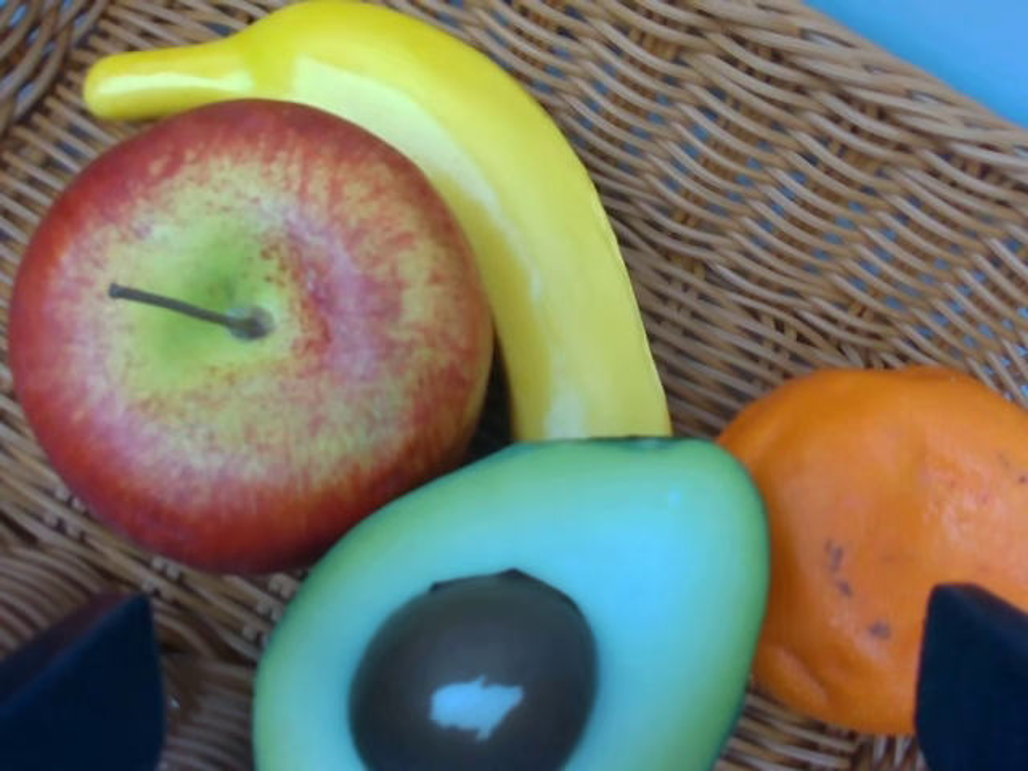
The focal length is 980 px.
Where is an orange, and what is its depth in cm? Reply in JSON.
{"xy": [853, 546], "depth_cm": 16.7}
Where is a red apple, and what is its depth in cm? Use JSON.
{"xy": [240, 323], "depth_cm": 14.5}
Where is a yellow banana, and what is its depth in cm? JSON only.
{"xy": [514, 257], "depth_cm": 18.9}
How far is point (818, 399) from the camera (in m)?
0.179
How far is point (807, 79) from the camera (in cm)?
19.4
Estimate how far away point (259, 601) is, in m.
0.212
